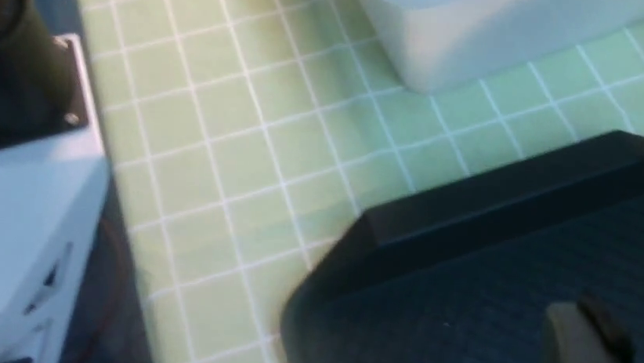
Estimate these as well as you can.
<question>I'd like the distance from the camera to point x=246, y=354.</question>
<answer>Approx. 40.7 cm.</answer>
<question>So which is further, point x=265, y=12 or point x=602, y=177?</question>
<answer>Point x=265, y=12.</answer>
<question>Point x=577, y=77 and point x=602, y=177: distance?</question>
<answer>Approx. 9.3 cm.</answer>
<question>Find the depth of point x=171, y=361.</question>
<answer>Approx. 41.1 cm.</answer>
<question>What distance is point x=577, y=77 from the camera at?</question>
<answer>Approx. 46.8 cm.</answer>
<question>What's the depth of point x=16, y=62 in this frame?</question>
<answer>Approx. 43.9 cm.</answer>
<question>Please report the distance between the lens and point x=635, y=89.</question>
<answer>Approx. 45.9 cm.</answer>
